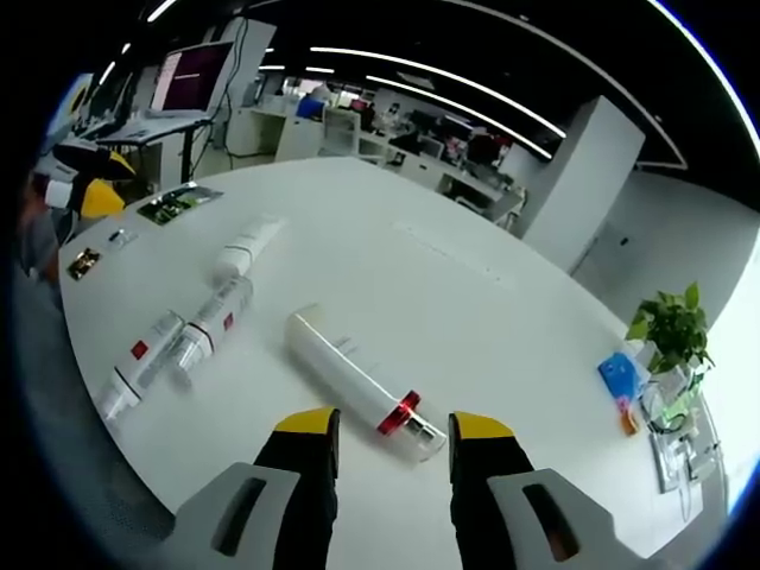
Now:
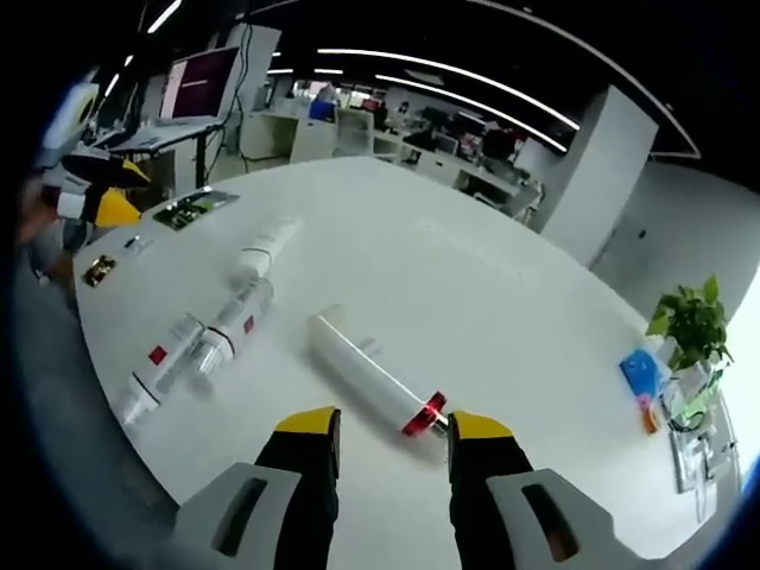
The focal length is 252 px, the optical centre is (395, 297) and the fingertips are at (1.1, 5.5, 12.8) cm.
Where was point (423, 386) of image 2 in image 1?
[398, 385]
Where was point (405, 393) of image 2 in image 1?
[380, 391]
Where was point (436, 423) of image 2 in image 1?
[410, 421]
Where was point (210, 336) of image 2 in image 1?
[190, 332]
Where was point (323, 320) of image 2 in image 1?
[301, 318]
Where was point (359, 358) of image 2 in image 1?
[335, 356]
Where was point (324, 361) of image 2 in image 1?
[302, 359]
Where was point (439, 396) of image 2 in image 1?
[414, 394]
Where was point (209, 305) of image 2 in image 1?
[190, 302]
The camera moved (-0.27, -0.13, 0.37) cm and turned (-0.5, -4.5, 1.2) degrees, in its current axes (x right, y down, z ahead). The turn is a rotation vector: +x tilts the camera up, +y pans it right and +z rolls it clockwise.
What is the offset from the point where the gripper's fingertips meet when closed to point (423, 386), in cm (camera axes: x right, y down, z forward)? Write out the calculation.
In image 1: (398, 385)
Lens distortion: small
With the camera's turn undone = (398, 385) rotated by (0.5, 4.5, -1.2) degrees = (420, 383)
Parallax in x = 420 - 423 = -3 px, too small to triangulate
Depth ≈ 18.4 cm
Right of the camera ≈ 2.1 cm
Down from the camera ≈ 6.8 cm
Offset = (right, down, depth) - fingertips = (2.1, 6.8, 18.4) - (1.1, 5.5, 12.8) = (1.0, 1.3, 5.6) cm
Would closing now pinch that exact spot? no
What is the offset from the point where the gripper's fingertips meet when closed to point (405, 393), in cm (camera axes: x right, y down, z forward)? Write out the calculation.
In image 1: (380, 391)
Lens distortion: small
With the camera's turn undone = (380, 391) rotated by (0.5, 4.5, -1.2) degrees = (402, 388)
Parallax in y = 388 - 393 = -5 px, too small to triangulate
Depth ≈ 17.7 cm
Right of the camera ≈ 0.8 cm
Down from the camera ≈ 7.1 cm
Offset = (right, down, depth) - fingertips = (0.8, 7.1, 17.7) - (1.1, 5.5, 12.8) = (-0.3, 1.6, 4.9) cm
Would closing now pinch that exact spot? no
